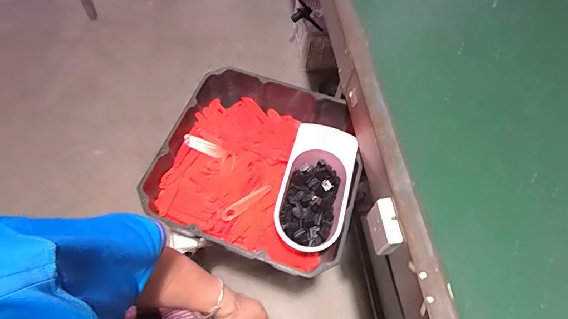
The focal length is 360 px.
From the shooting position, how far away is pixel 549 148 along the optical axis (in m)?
0.754

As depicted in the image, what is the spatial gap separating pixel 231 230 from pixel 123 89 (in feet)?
3.725

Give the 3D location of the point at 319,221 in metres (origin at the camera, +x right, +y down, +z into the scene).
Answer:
(0.080, 0.138, 0.796)

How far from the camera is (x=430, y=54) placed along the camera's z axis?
2.777 feet

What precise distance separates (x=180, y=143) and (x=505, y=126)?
0.734 metres

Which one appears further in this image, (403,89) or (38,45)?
(38,45)

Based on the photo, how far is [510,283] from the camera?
0.603 metres

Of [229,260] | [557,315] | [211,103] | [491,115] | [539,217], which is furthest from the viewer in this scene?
[229,260]

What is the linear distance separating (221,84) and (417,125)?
50.9cm

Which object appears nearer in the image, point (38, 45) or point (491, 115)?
point (491, 115)

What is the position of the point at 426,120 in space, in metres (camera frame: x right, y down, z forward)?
(0.303, -0.082, 0.764)

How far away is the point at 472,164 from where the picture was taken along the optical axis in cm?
72.5

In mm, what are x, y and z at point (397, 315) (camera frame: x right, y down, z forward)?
(349, 482, 1103)

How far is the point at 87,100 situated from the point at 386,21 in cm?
134.5

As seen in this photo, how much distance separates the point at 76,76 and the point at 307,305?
55.32 inches

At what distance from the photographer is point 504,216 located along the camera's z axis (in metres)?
0.664

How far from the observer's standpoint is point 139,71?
5.524 ft

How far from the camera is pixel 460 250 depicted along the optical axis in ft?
2.072

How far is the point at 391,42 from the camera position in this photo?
858mm

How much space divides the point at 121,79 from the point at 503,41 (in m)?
1.502

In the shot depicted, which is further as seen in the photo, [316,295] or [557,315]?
[316,295]

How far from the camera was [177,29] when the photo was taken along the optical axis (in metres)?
1.854

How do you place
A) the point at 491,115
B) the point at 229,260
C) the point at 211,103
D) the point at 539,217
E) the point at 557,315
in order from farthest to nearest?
the point at 229,260
the point at 211,103
the point at 491,115
the point at 539,217
the point at 557,315
